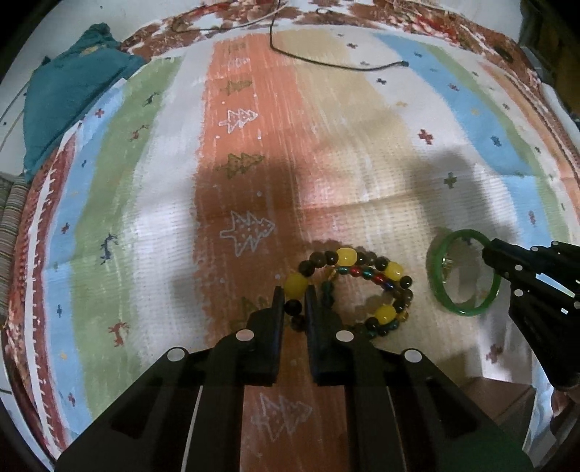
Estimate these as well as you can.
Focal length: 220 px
### How far from the camera would you say the surface at (x=304, y=167) is?
[a] 18.1 centimetres
[b] 30.0 centimetres
[a]

### At what distance from the camera does the surface at (x=386, y=197) appear?
[a] 17.1 centimetres
[b] 6.2 centimetres
[c] 10.3 centimetres
[d] 28.4 centimetres
[a]

### What's the camera's distance to the surface at (x=243, y=151)?
[a] 95.4 centimetres
[b] 32.5 centimetres
[c] 55.7 centimetres
[d] 19.0 centimetres
[d]

### Please tell me the depth of the surface at (x=377, y=99) as seen from the camera.
[a] 21.2 centimetres
[b] 30.1 centimetres
[c] 14.9 centimetres
[d] 10.5 centimetres
[a]

### Estimate depth: the surface at (x=241, y=166).
[a] 18.2 centimetres
[b] 73.5 centimetres
[c] 9.1 centimetres
[d] 36.6 centimetres
[a]

